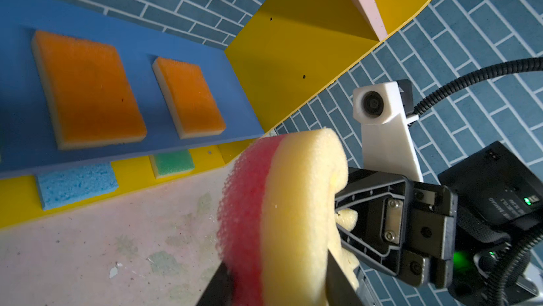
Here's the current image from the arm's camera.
In the real world, how long is the orange sponge located at (94, 112) in inches? Roughly is fine. Answer in JSON.
Answer:
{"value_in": 5}
Check which of the low green sponge located at (169, 164) and the orange sponge located at (94, 112) is farther from the camera. Answer in JSON.
Answer:
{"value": "low green sponge"}
